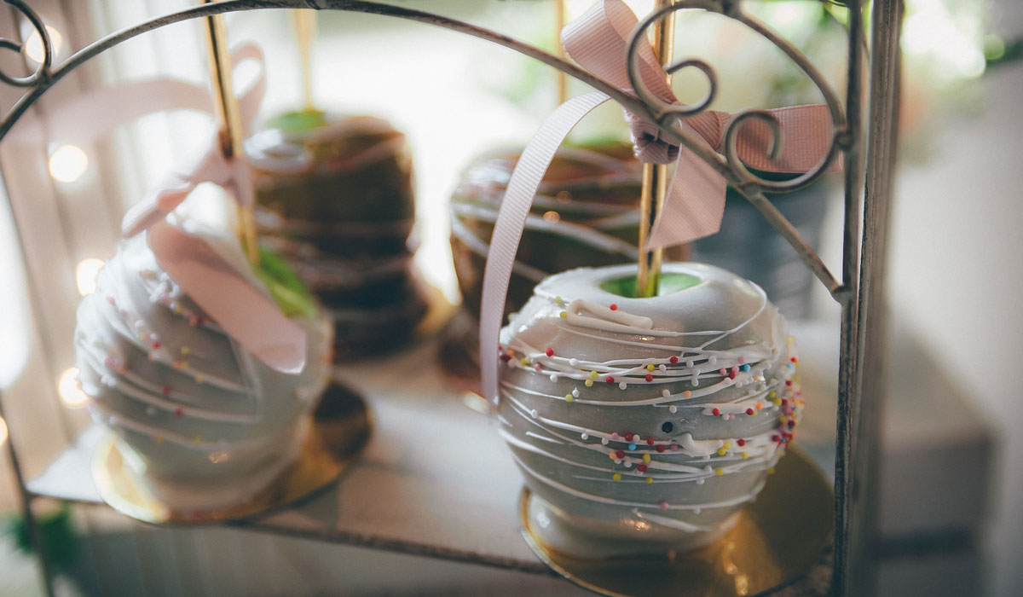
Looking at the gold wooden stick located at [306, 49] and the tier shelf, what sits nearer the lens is the tier shelf.
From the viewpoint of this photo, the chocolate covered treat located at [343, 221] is 38.5 cm away.
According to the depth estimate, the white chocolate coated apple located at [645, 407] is 25.7 cm from the camera.
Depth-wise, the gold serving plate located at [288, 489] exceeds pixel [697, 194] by 6.2 cm.
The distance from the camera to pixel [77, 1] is 40.8 cm.
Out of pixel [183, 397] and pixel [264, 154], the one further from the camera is pixel [264, 154].
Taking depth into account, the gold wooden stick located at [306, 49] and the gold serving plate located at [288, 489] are 17.3 cm apart.
